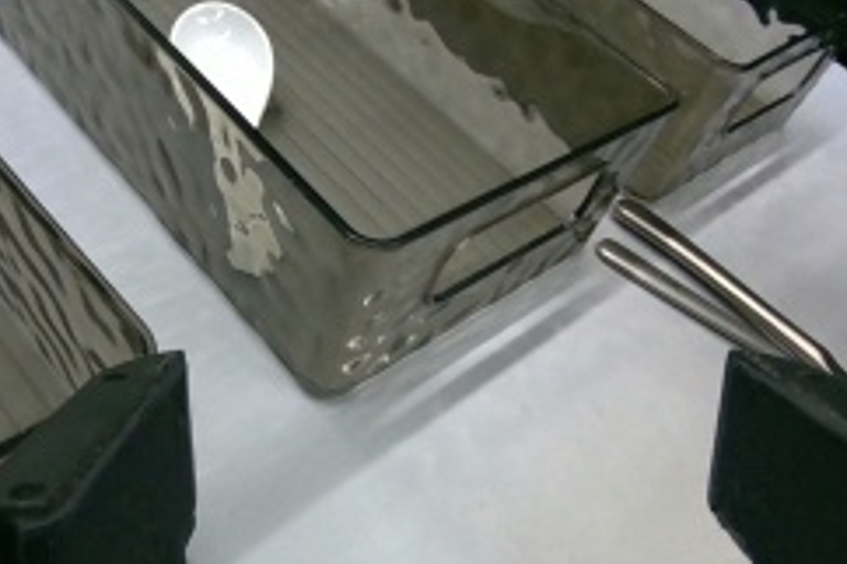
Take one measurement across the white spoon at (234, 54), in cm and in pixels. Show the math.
Actual span ≈ 5.0 cm
Opposite edges: (188, 7), (272, 92)
Apparent span = sqrt((272 - 188)^2 + (92 - 7)^2) = 120 px
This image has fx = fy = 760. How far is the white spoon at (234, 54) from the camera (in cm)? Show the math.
Depth = focal length * actual span / apparent span = 760 * 5.0 / 120 = 31.7 cm
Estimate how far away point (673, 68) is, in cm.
30.9
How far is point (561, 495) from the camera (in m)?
0.251
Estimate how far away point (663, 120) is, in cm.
26.4
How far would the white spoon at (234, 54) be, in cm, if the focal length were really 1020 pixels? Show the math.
Depth = focal length * actual span / apparent span = 1020 * 5.0 / 120 = 42.5 cm
